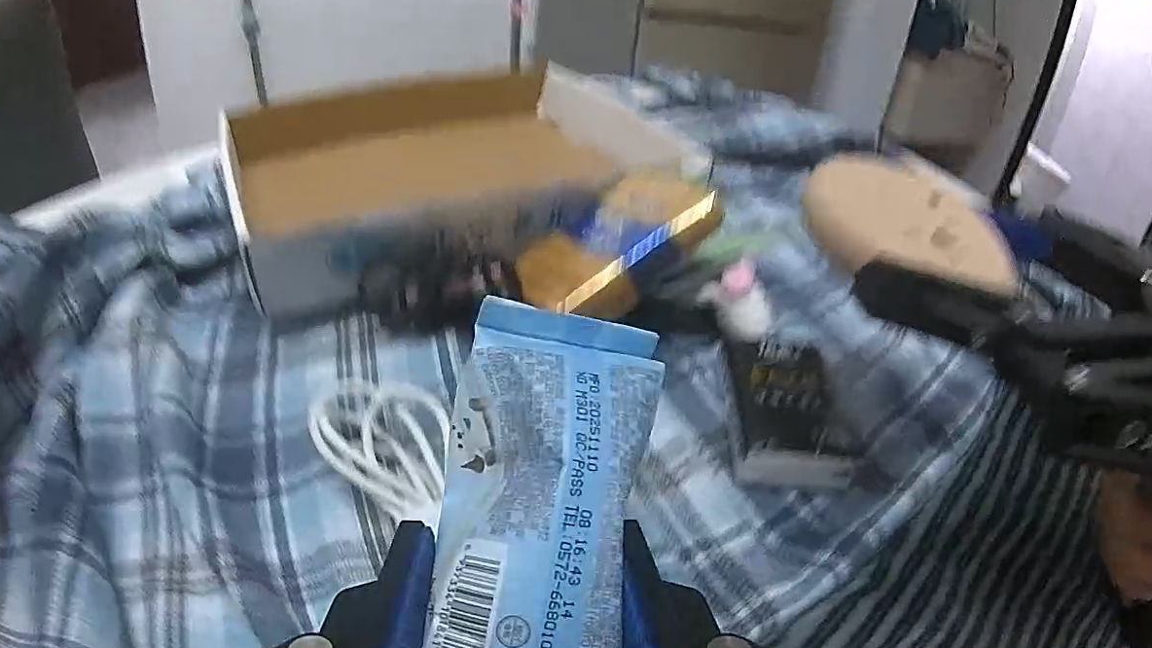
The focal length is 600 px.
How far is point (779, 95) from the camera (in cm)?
119.2
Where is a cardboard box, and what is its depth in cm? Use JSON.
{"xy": [337, 184], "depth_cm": 34.2}
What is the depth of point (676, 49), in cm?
101.7
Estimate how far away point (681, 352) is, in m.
0.260
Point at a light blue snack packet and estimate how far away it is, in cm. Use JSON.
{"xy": [558, 395], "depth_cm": 11.6}
